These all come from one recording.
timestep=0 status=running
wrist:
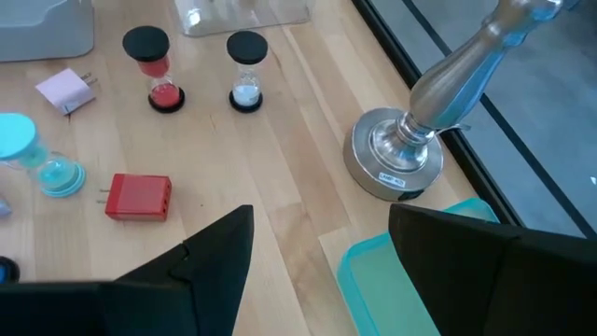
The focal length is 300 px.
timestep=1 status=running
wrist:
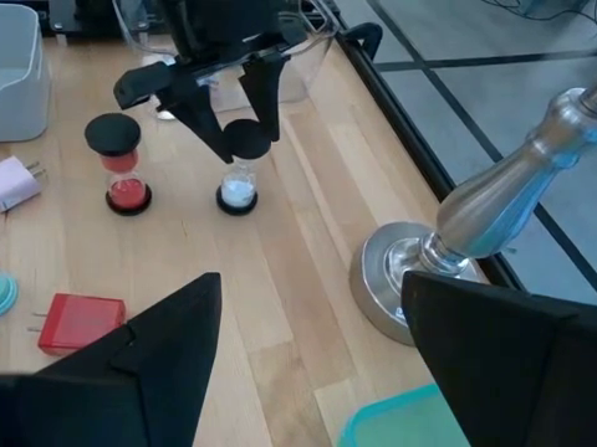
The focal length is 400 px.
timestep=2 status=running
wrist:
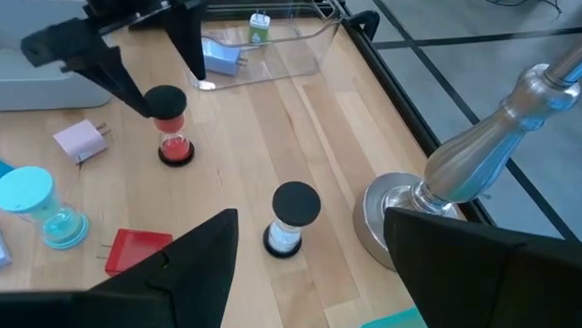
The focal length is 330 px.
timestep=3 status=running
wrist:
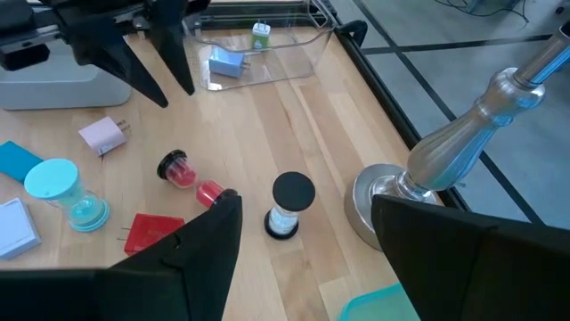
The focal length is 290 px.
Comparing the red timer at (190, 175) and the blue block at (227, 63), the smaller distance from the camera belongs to the red timer.
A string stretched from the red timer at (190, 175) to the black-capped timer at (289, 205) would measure 6 inches.
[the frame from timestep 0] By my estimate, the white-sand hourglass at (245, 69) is 14 inches from the camera.
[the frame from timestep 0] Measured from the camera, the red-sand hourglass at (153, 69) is 13 inches away.
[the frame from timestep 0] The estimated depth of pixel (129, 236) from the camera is 13 inches.
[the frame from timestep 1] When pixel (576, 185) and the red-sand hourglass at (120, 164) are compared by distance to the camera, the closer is the red-sand hourglass at (120, 164).
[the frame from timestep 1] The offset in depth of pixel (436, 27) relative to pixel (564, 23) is -17 inches.
